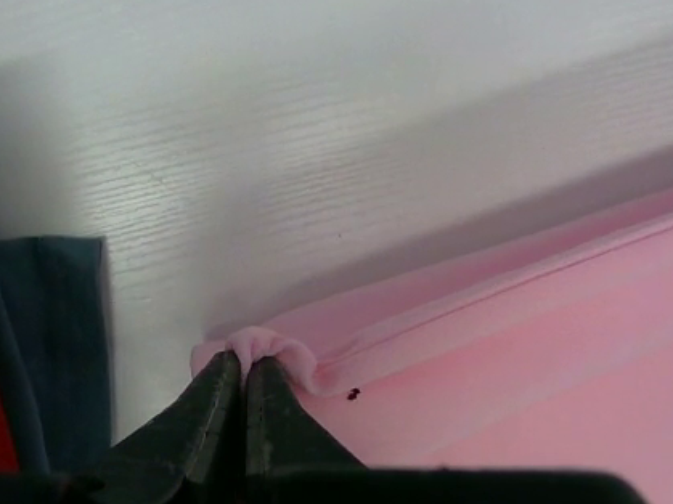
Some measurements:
The actual distance between the spot at <609, 201> and the spot at <159, 167> is close to 165mm.
The camera depth at the spot at <159, 167> is 217mm.
The spot at <574, 365> lies at a distance from the spot at <275, 203> of about 125mm.
The spot at <275, 203> sits 225mm from the camera.
Measured from the camera, the spot at <609, 201> is 244mm away.
The Euclidean distance from the spot at <257, 459> to the spot at <487, 357> measures 161mm.
